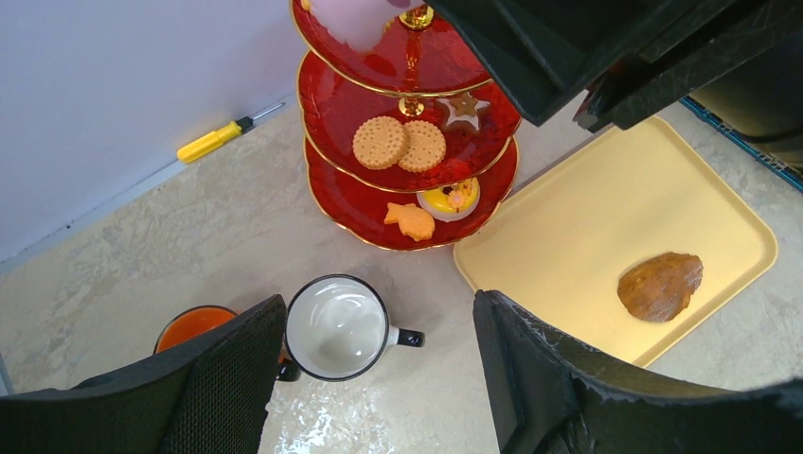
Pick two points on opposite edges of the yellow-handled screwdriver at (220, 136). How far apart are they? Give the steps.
Physical size ~ 14.5 cm
Edges: (179, 159), (284, 102)
Apparent size = sqrt((284 - 179)**2 + (159 - 102)**2) = 119 px
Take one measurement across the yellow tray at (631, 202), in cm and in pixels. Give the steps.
Physical size ~ 22.4 cm
Edges: (550, 170), (683, 335)
Apparent size = sqrt((683 - 550)**2 + (335 - 170)**2) = 212 px
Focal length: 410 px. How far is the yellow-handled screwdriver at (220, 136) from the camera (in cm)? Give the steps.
Distance from the camera = focal length * physical size / apparent size = 410 * 14.5 / 119 = 50.0 cm
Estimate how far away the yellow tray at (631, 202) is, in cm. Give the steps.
Distance from the camera = focal length * physical size / apparent size = 410 * 22.4 / 212 = 43.3 cm
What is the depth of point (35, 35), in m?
0.323
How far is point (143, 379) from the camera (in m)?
0.073
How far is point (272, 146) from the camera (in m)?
0.492
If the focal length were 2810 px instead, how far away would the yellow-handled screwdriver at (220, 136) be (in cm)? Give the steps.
Distance from the camera = focal length * physical size / apparent size = 2810 * 14.5 / 119 = 342.4 cm
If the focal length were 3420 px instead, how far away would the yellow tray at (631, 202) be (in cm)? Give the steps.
Distance from the camera = focal length * physical size / apparent size = 3420 * 22.4 / 212 = 361.4 cm
